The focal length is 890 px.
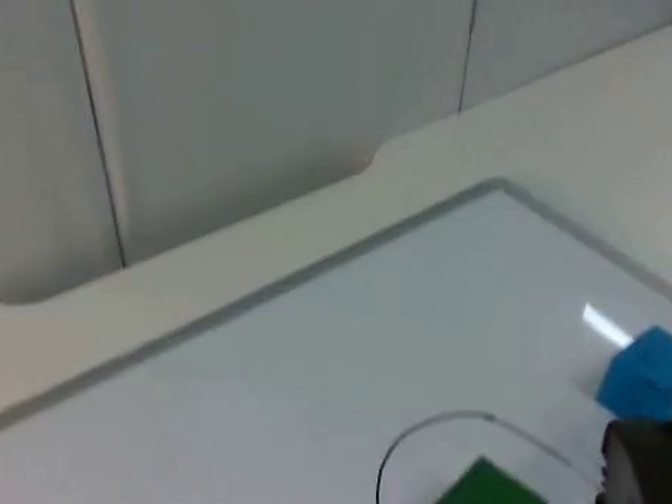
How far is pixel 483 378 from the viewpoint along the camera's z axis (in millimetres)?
652

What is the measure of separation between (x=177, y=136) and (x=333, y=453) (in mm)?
297

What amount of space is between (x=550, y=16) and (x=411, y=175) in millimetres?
262

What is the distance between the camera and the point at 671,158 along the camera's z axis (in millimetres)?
886

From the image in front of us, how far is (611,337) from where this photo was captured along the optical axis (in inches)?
27.11

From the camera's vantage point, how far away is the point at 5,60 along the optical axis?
0.600 m

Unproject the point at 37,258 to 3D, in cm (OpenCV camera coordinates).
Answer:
(-24.2, 0.5, 72.0)

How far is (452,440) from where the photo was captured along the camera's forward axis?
60.9 cm

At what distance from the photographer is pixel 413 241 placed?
76.6 cm

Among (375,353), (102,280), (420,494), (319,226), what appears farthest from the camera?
(319,226)

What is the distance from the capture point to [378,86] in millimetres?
855

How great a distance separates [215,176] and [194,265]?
94mm

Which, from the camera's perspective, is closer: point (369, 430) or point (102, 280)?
point (369, 430)

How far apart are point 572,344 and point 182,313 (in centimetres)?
29.9

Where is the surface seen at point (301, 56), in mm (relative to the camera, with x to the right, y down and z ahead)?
(-30, -169, 768)

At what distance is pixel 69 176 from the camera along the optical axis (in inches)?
27.21

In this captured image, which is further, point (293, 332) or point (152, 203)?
point (152, 203)

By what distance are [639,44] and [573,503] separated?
66.7 centimetres

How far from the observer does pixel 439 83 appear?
35.83 inches

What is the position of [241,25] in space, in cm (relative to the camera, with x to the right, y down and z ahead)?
(-7.5, -18.0, 70.6)

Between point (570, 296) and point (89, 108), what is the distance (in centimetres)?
40.1

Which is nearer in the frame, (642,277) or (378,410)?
(378,410)

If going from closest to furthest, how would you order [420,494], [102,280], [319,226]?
[420,494], [102,280], [319,226]
